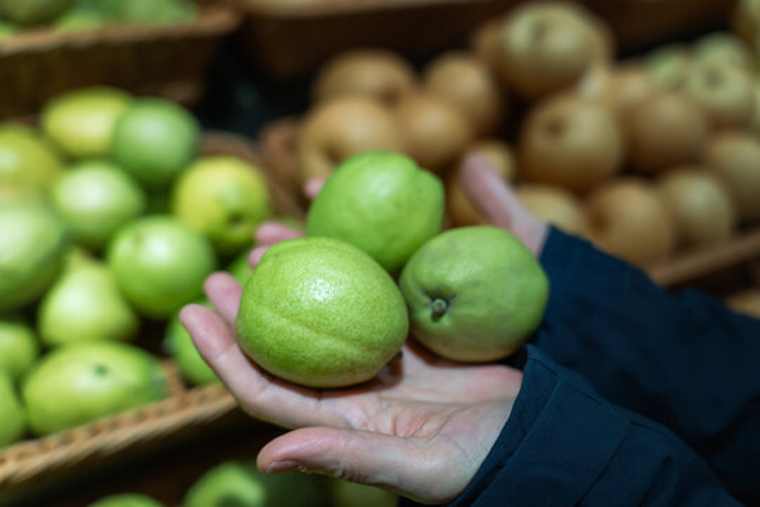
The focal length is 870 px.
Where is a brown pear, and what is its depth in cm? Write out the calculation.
Location: (570, 142)
Opposite edges: (520, 147), (622, 138)
Size in pixels = √((622 - 520)² + (147 - 138)²) = 102 px
Real size ≈ 8.2 cm
Depth = focal length · real size / size in pixels = 870 · 8.2 / 102 = 69.9 cm
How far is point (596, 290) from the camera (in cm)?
50.3
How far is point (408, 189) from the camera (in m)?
0.443
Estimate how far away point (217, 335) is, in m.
0.414
